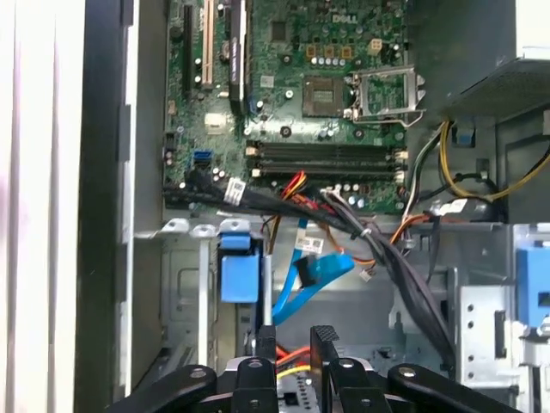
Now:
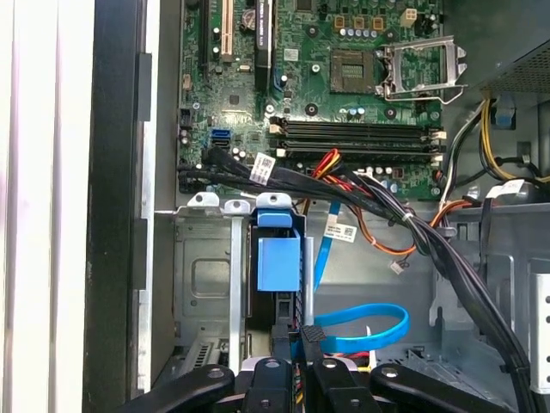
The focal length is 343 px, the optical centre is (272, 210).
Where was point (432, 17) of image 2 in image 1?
[396, 47]
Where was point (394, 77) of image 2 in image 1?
[362, 101]
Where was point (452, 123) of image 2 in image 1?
[416, 142]
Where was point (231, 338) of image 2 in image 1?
[200, 342]
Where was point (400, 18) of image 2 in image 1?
[367, 47]
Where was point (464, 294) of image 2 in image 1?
[409, 303]
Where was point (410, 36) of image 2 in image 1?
[376, 63]
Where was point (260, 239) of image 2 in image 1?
[224, 258]
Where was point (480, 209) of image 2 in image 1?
[432, 225]
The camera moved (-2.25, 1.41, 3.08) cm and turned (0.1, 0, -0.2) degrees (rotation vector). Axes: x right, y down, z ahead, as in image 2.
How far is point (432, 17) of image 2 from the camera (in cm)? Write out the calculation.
Same point in image 1: (396, 47)
Lens distortion: small
Corrected for the turn = (396, 47) rotated by (-0.1, 0, 0.2) degrees = (396, 48)
Disparity in x = 396 - 432 = -36 px
Pixels from centre = 396 - 272 = 124 px
Depth = (focal length * move right - pixels from centre * move ahead) / disparity = (343 * (-2.25) - 124 * 3.08) / (-36) = (-771.75 - 381.92) / (-36) = -1153.67 / (-36) = 32.0 cm
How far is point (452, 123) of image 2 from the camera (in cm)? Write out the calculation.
Same point in image 1: (416, 142)
Lens distortion: small
Corrected for the turn = (416, 142) rotated by (-0.1, 0, 0.2) degrees = (416, 143)
Disparity in x = 416 - 452 = -36 px
Pixels from centre = 416 - 272 = 144 px
Depth = (focal length * move right - pixels from centre * move ahead) / disparity = (343 * (-2.25) - 144 * 3.08) / (-36) = (-771.75 - 443.52) / (-36) = -1215.27 / (-36) = 33.8 cm
